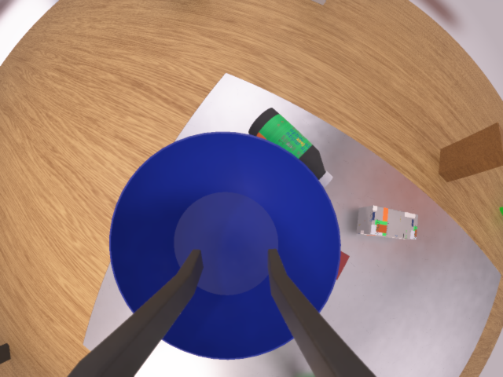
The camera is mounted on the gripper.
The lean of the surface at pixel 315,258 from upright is 27°.
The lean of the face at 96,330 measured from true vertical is 90°.
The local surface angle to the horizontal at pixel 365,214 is 90°.
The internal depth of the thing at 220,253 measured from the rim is 0.092 m.
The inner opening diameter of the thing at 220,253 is 0.255 m.
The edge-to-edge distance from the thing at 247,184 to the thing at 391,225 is 0.092 m.
